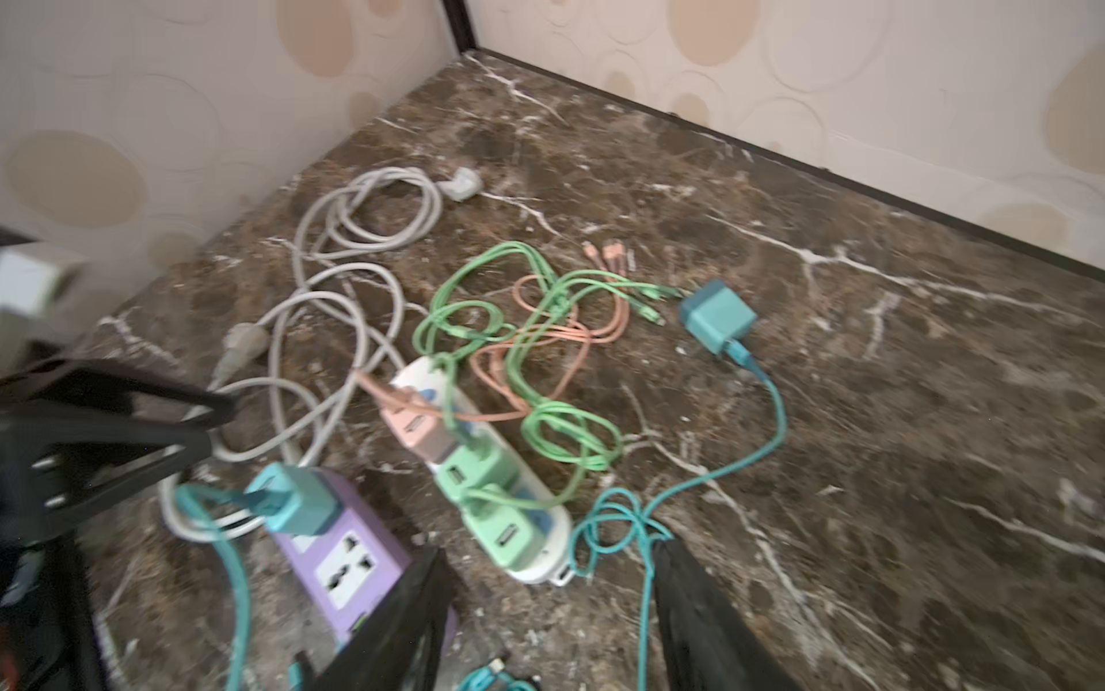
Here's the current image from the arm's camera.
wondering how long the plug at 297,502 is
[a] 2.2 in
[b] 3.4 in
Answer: [a]
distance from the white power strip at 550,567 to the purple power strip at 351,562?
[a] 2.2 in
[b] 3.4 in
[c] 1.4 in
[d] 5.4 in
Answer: [d]
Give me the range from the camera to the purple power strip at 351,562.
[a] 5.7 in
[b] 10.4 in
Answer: [b]
